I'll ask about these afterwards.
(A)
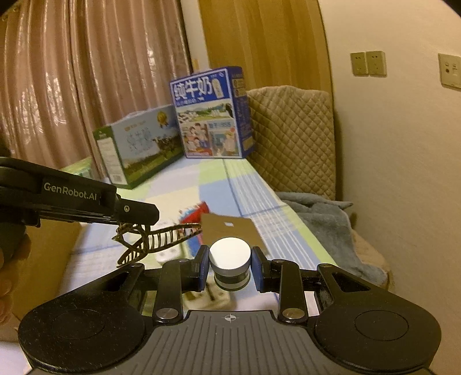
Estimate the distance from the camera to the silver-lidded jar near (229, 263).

The silver-lidded jar near (229, 263) sits about 12.5 cm away.

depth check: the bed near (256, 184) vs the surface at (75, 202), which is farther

That would be the bed near (256, 184).

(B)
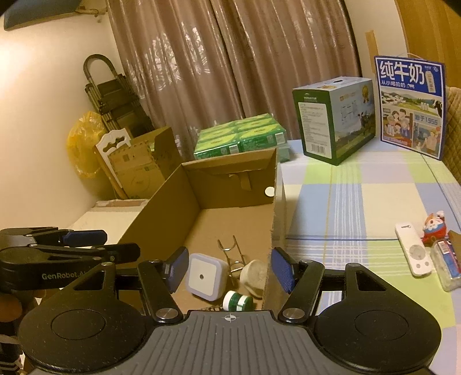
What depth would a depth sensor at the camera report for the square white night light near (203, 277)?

30.5 cm.

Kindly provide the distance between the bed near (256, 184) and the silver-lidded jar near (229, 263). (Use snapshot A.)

It's about 37.5 cm.

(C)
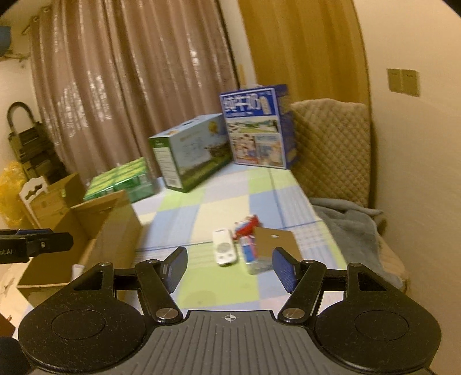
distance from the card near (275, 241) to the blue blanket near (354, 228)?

47.0 cm

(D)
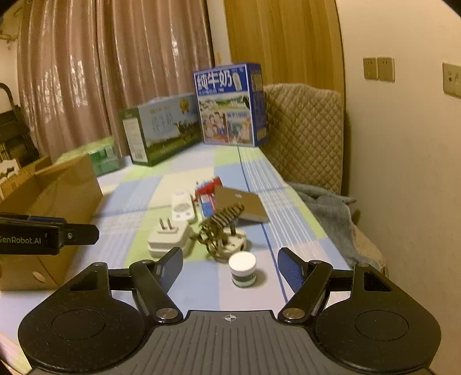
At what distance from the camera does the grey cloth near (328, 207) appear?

That's 72.2 cm.

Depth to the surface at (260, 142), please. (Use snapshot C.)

The camera is 71.3 cm from the surface at (260, 142).

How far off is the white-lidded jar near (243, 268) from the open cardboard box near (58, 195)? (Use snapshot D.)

About 34.4 cm apart.

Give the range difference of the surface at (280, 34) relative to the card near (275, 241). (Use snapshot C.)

Roughly 20.6 cm farther from the camera.

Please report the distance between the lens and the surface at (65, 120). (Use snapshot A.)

The depth is 122.9 cm.

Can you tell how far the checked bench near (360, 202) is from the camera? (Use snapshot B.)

38.9 cm from the camera.

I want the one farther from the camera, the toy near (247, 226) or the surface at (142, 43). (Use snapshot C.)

My answer is the surface at (142, 43).

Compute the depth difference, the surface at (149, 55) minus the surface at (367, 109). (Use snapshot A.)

by 55.8 cm

